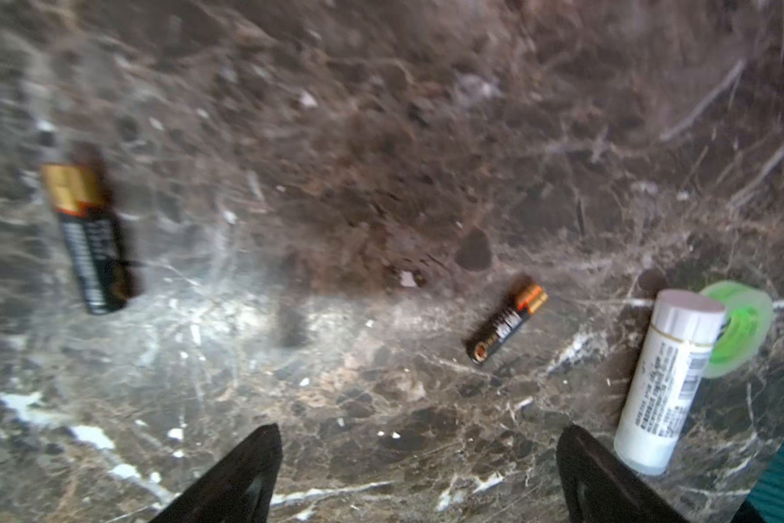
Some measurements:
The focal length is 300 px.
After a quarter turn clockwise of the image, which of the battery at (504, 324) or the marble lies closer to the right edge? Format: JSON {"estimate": "the marble"}
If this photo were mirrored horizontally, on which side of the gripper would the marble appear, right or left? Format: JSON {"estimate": "left"}
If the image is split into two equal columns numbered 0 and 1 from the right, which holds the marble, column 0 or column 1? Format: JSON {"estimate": "column 0"}
